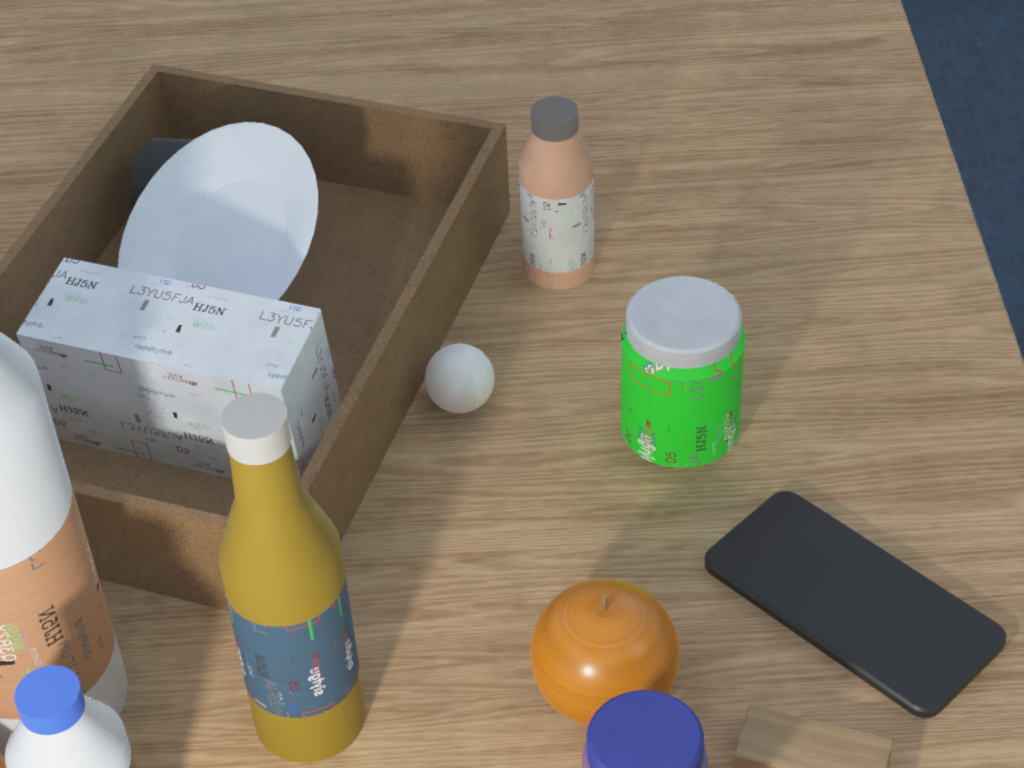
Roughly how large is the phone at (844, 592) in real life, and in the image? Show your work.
True size ≈ 16.1 cm
Endpoints: (741, 521), (971, 680)
Size in pixels = √((971 − 741)² + (680 − 521)²) = 280 px
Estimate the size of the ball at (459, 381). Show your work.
True size ≈ 4.1 cm
Endpoints: (459, 344), (459, 412)
Size in pixels = 412 − 344 = 68 px
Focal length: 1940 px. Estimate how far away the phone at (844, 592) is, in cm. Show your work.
Distance = focal length × true size ÷ size in pixels = 1940 × 16.1 ÷ 280 = 111.6 cm
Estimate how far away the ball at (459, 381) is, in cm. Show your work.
Distance = focal length × true size ÷ size in pixels = 1940 × 4.1 ÷ 68 = 117.0 cm
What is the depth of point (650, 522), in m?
1.13
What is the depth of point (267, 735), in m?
1.02
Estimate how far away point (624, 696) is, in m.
0.93
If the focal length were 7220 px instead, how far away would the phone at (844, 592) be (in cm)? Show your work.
Distance = focal length × true size ÷ size in pixels = 7220 × 16.1 ÷ 280 = 415.2 cm
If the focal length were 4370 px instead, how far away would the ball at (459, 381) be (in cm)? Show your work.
Distance = focal length × true size ÷ size in pixels = 4370 × 4.1 ÷ 68 = 263.5 cm
